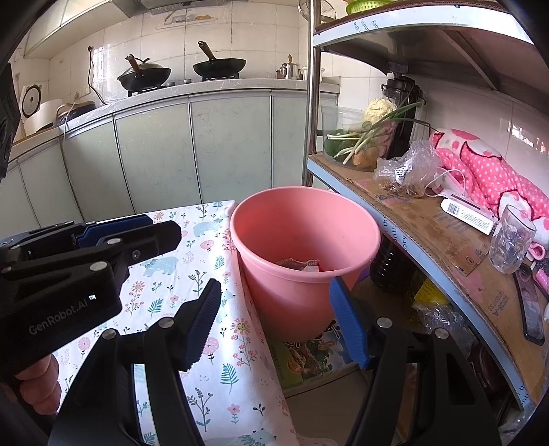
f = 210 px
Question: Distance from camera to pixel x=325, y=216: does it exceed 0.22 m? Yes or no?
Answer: Yes

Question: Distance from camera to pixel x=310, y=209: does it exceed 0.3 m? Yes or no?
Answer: Yes

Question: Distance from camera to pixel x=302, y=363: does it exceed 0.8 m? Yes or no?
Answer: No

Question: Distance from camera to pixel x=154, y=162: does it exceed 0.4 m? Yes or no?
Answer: Yes

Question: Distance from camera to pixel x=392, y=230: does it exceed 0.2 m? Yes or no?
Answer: Yes

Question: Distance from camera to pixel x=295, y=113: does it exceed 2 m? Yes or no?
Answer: No

